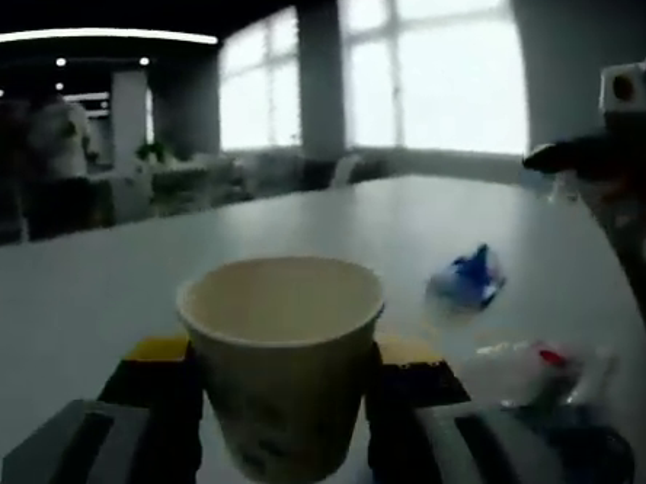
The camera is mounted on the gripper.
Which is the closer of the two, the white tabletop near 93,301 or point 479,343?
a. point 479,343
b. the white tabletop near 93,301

a. point 479,343

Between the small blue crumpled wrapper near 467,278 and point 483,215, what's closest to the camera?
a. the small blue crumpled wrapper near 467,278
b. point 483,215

a. the small blue crumpled wrapper near 467,278

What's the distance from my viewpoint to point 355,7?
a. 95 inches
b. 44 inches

a. 95 inches

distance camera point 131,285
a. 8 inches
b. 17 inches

b. 17 inches

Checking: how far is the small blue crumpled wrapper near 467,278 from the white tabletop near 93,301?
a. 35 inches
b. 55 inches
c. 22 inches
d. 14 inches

c. 22 inches

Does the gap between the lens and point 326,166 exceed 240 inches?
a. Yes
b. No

b. No

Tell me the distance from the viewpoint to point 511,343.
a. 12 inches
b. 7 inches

a. 12 inches

